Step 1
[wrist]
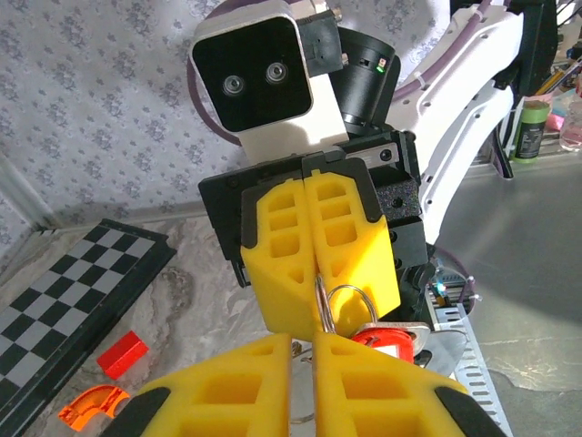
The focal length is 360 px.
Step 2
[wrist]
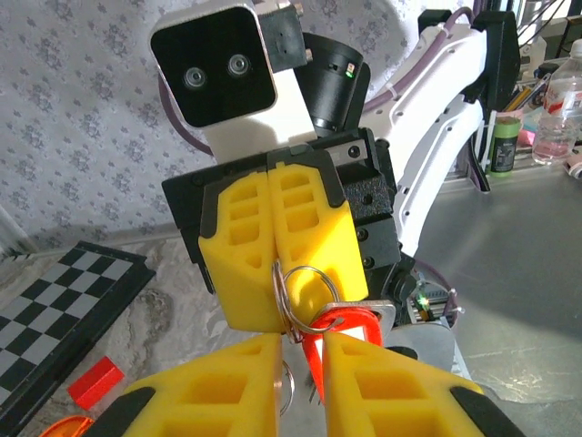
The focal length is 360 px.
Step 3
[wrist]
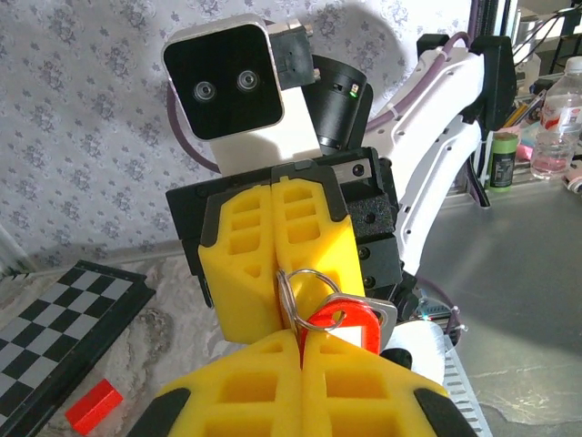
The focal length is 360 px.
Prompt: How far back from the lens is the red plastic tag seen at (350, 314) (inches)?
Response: 3.9

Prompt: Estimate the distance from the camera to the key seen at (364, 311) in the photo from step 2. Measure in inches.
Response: 4.1

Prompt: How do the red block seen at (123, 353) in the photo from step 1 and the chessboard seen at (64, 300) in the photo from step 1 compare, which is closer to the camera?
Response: red block

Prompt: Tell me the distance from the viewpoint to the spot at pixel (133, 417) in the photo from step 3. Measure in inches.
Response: 18.7

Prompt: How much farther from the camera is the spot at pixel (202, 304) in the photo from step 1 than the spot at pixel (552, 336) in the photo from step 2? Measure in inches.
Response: 4.9

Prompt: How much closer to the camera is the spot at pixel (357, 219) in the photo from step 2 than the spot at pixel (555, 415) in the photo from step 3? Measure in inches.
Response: 8.8

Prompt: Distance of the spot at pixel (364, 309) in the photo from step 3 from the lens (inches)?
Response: 4.0

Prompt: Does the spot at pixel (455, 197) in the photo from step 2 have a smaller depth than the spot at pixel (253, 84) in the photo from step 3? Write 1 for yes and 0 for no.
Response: 0

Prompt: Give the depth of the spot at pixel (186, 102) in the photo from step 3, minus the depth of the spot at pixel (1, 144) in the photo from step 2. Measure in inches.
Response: -21.0

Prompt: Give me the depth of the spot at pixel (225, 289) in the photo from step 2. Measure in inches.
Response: 4.3

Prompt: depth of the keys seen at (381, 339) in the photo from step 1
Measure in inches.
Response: 4.2

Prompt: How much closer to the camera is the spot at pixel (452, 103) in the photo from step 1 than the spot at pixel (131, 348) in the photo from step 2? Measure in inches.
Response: 8.5

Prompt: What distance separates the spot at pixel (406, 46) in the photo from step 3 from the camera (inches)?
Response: 23.1

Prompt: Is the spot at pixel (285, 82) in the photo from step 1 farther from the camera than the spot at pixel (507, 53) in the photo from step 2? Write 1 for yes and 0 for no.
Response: 0

